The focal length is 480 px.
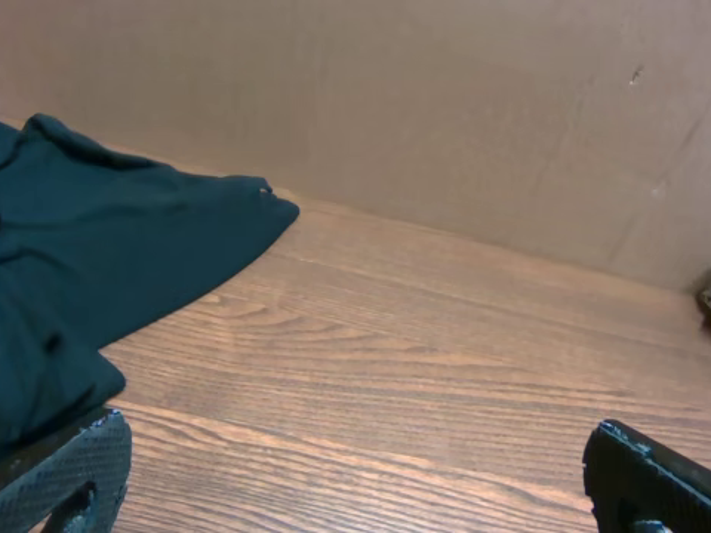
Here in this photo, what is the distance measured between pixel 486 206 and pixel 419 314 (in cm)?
22.8

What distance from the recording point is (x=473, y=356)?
0.414 meters

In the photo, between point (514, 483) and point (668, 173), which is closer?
point (514, 483)

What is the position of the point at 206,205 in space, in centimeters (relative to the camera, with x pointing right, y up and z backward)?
(-14.2, 5.9, -46.3)

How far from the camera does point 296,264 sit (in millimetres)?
467

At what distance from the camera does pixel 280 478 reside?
26.9cm

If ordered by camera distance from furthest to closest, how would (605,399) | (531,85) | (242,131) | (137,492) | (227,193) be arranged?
1. (242,131)
2. (531,85)
3. (227,193)
4. (605,399)
5. (137,492)

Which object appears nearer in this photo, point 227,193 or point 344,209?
point 227,193

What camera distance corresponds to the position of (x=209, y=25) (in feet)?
1.665

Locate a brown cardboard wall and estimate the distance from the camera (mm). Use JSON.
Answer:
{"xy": [480, 102], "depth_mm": 538}

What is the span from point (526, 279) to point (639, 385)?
17.3 centimetres

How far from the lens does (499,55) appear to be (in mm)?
510

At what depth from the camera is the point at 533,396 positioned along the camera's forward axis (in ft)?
1.278

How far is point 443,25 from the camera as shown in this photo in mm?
497

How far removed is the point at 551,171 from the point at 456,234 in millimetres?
138

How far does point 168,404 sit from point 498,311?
0.328 m

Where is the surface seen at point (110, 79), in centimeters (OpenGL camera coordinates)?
(-27.7, 21.2, -54.4)

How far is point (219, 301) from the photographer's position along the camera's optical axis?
1.274 feet
